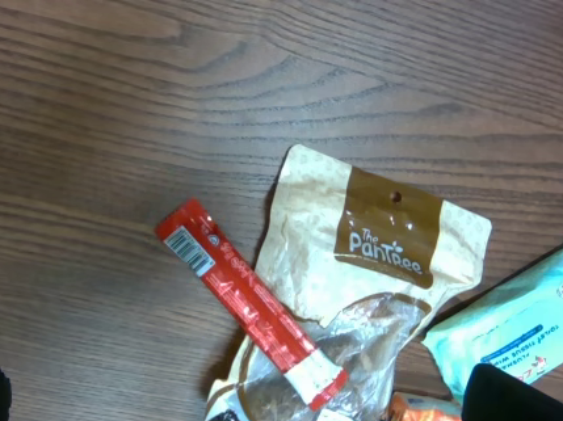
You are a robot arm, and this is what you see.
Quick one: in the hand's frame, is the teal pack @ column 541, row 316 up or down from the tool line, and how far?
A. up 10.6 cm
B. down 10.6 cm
B.
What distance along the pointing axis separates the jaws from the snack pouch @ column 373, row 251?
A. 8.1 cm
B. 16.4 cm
B.
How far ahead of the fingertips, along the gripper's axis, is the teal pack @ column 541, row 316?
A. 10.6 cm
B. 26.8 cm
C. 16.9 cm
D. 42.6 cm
C.
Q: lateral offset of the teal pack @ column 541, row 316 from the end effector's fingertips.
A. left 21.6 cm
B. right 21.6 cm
B.
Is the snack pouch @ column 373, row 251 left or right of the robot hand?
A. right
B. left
A.
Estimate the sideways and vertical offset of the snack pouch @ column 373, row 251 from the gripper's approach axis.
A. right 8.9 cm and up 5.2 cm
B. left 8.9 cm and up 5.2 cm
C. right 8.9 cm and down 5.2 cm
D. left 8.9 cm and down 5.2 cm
C.
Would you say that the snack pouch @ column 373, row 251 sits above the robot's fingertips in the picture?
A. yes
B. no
A.
